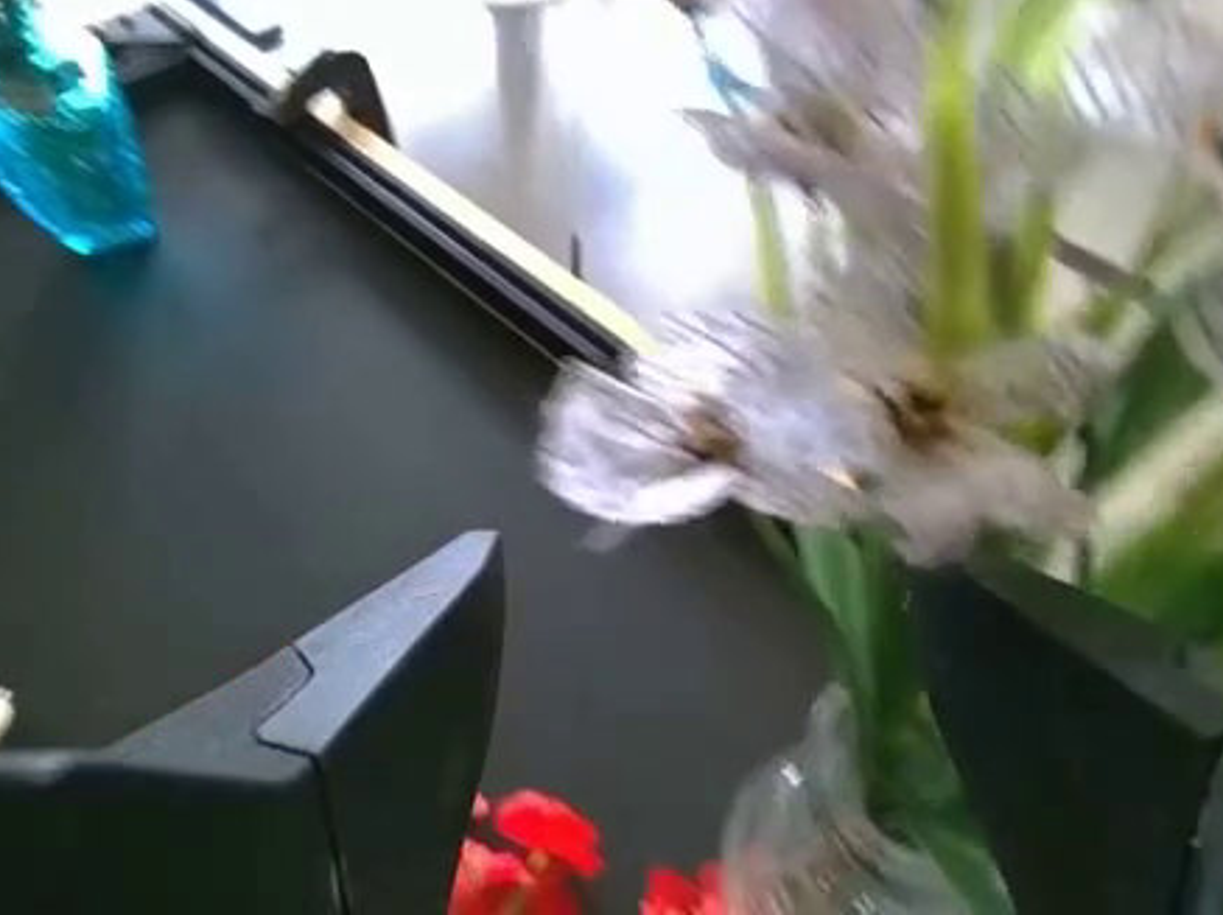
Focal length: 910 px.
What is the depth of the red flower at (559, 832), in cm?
30.1
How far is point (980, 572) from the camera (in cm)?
8.9
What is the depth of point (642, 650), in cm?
34.9
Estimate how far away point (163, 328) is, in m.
0.46
